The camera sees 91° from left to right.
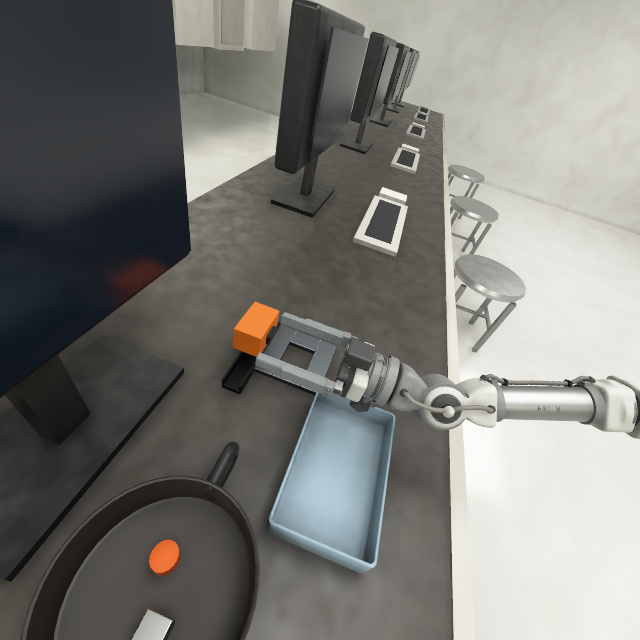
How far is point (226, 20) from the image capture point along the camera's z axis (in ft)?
11.40

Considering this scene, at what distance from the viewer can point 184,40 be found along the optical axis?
9.768 feet

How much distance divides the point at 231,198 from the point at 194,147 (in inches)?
129.01

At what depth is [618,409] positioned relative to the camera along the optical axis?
1.266 ft

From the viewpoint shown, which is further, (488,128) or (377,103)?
(488,128)

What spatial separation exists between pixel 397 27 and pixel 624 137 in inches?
144.09

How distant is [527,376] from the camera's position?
2031 millimetres

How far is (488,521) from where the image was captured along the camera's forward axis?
4.316ft

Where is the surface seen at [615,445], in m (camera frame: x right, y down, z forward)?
(1.684, 0.715, 1.770)

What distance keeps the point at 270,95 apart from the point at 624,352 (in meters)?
6.15

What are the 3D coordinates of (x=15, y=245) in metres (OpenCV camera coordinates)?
(-0.234, -0.057, 0.239)

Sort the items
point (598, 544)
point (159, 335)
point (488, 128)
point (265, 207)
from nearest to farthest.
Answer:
point (159, 335)
point (265, 207)
point (598, 544)
point (488, 128)

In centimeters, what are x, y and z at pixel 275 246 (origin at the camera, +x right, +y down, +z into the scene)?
(-13.0, -21.5, 90.9)

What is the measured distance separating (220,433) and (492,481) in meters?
1.48

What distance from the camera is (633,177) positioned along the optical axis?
4.75 metres

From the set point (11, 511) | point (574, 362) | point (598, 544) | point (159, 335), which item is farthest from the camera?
point (574, 362)

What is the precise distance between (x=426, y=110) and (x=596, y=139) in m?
2.89

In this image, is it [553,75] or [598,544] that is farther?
[553,75]

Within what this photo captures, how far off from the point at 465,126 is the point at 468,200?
3062 millimetres

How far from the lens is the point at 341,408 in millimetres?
557

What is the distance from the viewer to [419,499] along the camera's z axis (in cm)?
48.0

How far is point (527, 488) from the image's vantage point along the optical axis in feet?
4.80

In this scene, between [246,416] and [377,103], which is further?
[377,103]
